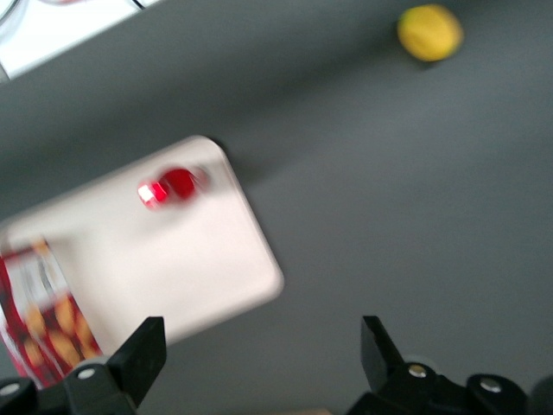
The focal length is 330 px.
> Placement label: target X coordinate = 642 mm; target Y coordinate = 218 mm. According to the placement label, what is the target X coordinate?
The target X coordinate is 642 mm.
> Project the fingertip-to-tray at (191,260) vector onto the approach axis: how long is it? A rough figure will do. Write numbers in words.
thirty-seven centimetres
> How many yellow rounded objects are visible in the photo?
One yellow object.
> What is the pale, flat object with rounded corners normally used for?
It appears to be a tray, which is normally used for holding or carrying items.
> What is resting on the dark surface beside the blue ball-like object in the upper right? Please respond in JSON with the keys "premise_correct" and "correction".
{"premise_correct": false, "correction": "The rounded object in the upper right is yellow, not blue, and nothing is resting directly beside it."}
